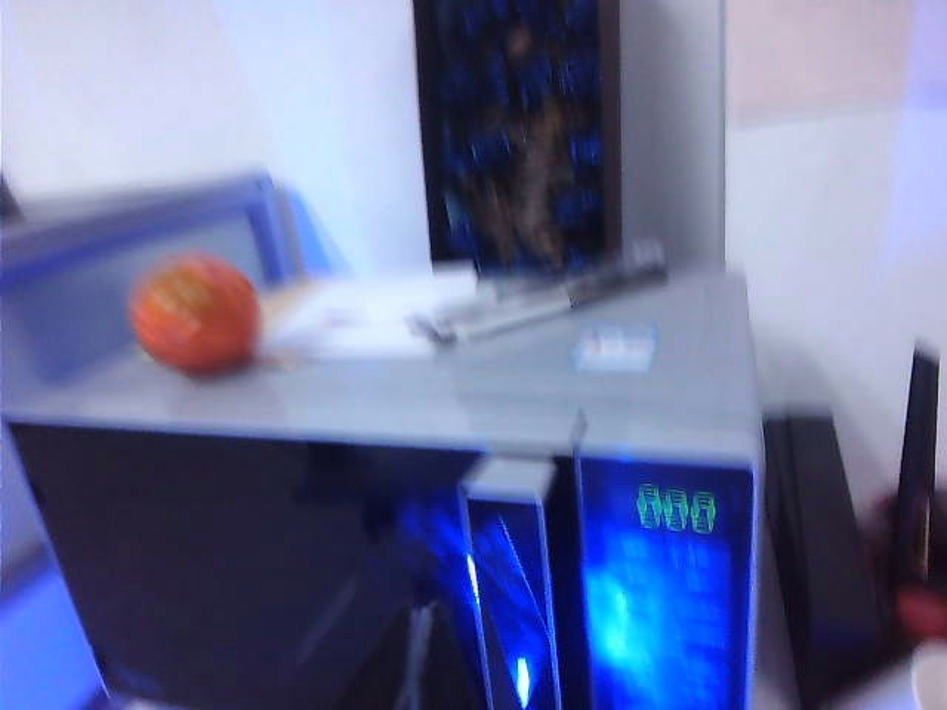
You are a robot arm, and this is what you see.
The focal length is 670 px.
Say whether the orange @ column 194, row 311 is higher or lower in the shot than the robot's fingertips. Higher
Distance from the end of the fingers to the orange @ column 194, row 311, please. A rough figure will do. Approx. 0.37 meters
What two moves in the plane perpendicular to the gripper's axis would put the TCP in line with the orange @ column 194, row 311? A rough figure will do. Left by 0.17 meters; down by 0.11 meters
